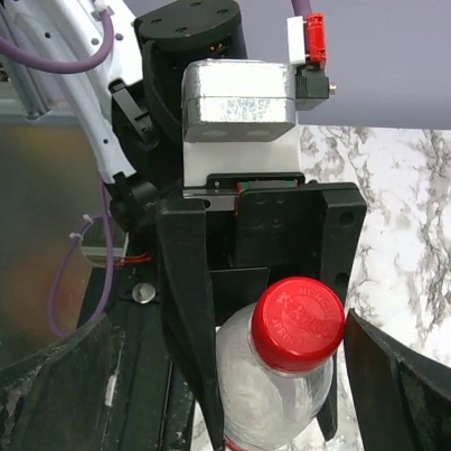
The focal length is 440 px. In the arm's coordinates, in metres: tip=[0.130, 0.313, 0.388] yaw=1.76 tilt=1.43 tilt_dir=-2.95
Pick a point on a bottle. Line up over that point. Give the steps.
Bottle: pixel (278, 346)
Spot straight below the gripper: (230, 382)
Offset right in the picture ≈ 0.016 m
Offset up in the picture ≈ -0.006 m (measured in the arm's xy plane; from this camera angle, the point appears above the landing spot)
Picture right, in the arm's axes = (cos(yaw), sin(yaw)) = (cos(1.76), sin(1.76)) = (-0.188, 0.982)
Picture up, in the arm's axes = (-sin(yaw), cos(yaw)) = (-0.982, -0.188)
Move = offset right × picture right + offset up × picture up = 0.016 × (-0.188, 0.982) + (-0.006) × (-0.982, -0.188) = (0.003, 0.017) m
New position = tip + move = (0.130, 0.313) + (0.003, 0.017) = (0.133, 0.330) m
Distance to move = √(0.003² + 0.017²) = 0.017 m
Lined up to begin with (within 0.02 m)? 0.017 < 0.02, so yes
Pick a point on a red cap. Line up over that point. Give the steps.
Red cap: pixel (298, 319)
Spot straight below the gripper: (230, 382)
Offset right in the picture ≈ 0.024 m
Offset up in the picture ≈ 0.003 m
Picture right, in the arm's axes = (cos(yaw), sin(yaw)) = (cos(1.76), sin(1.76)) = (-0.188, 0.982)
Picture up, in the arm's axes = (-sin(yaw), cos(yaw)) = (-0.982, -0.188)
Move = offset right × picture right + offset up × picture up = 0.024 × (-0.188, 0.982) + 0.003 × (-0.982, -0.188) = (-0.007, 0.023) m
New position = tip + move = (0.130, 0.313) + (-0.007, 0.023) = (0.123, 0.336) m
Distance to move = √((-0.007)² + 0.023²) = 0.024 m
Lined up to begin with (within 0.02 m)? 0.024 ≥ 0.02, so no
